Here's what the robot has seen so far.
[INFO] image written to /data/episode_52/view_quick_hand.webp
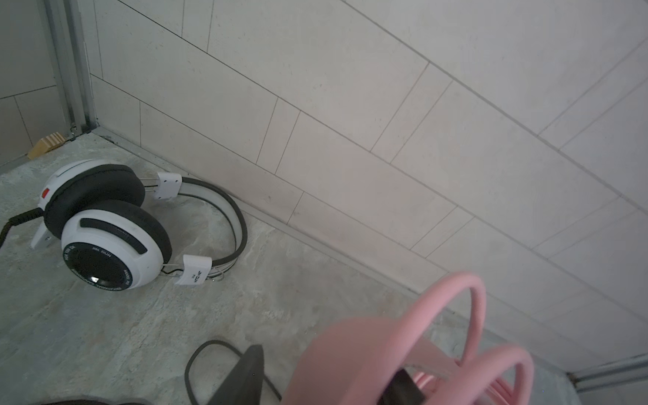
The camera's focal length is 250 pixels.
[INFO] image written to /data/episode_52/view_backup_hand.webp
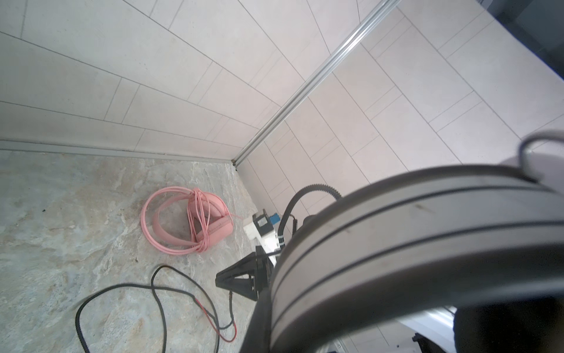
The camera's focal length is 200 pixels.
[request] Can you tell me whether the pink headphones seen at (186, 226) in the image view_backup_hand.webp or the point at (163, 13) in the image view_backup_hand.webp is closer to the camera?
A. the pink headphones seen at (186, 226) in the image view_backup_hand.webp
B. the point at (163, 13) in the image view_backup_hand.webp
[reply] B
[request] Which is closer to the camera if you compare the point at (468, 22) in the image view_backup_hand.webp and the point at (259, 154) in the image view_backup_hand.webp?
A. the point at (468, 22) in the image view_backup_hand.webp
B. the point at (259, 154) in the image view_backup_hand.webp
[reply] A
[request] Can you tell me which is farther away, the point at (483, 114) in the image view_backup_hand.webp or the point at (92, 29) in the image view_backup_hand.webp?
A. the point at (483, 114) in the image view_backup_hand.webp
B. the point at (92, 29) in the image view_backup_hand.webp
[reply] A
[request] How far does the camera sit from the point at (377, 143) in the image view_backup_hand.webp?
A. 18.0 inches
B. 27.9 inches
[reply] B
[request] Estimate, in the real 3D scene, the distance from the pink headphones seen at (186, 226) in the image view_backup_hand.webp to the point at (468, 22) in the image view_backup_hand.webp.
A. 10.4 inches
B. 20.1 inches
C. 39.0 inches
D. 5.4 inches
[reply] C
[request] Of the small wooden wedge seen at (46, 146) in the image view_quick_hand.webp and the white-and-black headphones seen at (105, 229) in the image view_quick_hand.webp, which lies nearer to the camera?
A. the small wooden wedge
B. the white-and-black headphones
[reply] B
